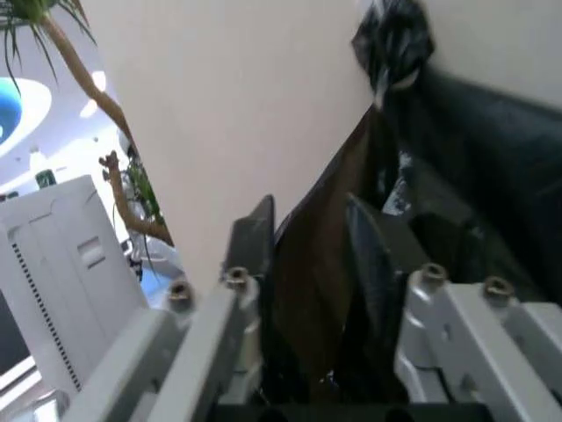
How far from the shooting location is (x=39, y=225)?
96.6cm

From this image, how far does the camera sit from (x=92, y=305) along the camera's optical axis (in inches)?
41.14

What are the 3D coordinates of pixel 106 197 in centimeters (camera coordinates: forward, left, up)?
(114.2, 69.2, 4.7)

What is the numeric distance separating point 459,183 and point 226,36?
1.131ft

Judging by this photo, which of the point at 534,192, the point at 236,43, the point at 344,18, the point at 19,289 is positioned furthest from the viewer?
the point at 19,289

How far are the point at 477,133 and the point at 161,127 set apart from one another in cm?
51.8

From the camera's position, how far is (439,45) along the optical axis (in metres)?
0.29

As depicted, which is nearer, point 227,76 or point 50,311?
point 227,76

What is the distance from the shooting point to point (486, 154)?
0.26 meters

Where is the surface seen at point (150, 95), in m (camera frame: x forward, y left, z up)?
(0.554, 0.249, 0.172)

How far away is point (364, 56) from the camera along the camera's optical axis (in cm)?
30.9

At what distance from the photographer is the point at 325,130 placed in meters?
0.38

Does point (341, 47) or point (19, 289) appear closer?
point (341, 47)

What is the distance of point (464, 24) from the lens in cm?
27.3

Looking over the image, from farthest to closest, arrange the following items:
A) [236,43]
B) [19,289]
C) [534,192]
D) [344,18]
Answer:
[19,289]
[236,43]
[344,18]
[534,192]

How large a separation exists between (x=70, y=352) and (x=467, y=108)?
1230 mm

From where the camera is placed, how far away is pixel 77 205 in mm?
1057

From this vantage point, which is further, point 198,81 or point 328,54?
point 198,81

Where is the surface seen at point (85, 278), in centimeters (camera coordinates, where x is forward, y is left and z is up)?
(103.9, 70.9, -18.1)

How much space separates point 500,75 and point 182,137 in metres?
0.47

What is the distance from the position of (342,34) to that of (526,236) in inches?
9.49

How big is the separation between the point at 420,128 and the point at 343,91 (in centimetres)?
10.0

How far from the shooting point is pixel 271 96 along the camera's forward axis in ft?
1.34
